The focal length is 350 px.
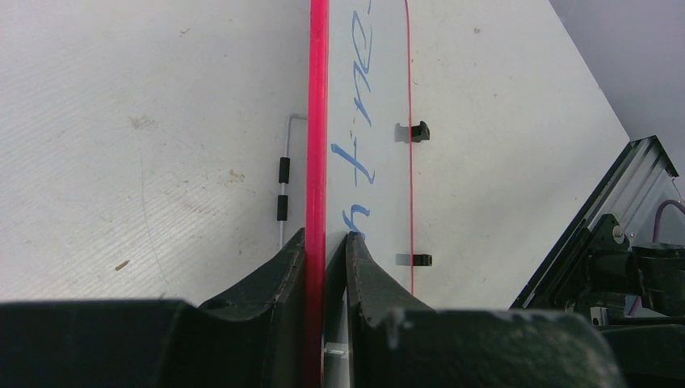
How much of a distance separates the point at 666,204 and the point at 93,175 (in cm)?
88.3

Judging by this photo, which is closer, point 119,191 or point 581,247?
point 119,191

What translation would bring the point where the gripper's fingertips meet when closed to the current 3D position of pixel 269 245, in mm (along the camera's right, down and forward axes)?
(-67, 31, 205)

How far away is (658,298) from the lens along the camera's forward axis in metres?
0.419

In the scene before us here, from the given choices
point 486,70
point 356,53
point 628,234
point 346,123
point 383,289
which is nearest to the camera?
point 383,289

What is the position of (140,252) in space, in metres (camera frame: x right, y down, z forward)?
(-0.179, 0.048, 0.310)

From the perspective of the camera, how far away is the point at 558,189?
0.530 metres

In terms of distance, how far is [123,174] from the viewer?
0.311m

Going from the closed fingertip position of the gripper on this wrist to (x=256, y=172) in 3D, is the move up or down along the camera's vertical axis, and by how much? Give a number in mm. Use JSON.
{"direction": "up", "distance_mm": 43}

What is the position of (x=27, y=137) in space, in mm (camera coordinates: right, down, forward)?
(-260, -51, 287)

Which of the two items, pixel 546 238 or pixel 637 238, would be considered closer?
pixel 546 238

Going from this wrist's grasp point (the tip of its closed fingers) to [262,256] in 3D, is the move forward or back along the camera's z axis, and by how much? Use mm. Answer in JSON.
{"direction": "forward", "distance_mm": 201}

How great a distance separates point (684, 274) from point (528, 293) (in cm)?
16.6

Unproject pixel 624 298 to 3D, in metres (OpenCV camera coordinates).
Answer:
(0.437, 0.154, 0.532)

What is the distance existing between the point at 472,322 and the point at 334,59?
122 millimetres

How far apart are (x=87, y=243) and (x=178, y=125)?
13.0 centimetres

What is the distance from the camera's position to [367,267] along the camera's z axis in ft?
0.326

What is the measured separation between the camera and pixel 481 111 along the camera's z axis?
1.592ft

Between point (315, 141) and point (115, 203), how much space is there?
0.884ft

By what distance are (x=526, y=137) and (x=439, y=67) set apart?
0.568 ft

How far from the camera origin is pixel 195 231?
0.329m

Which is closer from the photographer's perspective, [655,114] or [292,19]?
[292,19]

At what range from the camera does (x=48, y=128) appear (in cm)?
29.3

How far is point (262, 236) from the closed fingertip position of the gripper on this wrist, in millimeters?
217

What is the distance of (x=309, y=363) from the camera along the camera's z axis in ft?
0.341

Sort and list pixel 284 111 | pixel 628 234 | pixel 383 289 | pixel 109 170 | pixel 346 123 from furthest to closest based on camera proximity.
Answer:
pixel 628 234 > pixel 284 111 > pixel 109 170 > pixel 346 123 > pixel 383 289

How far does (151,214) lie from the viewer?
316mm
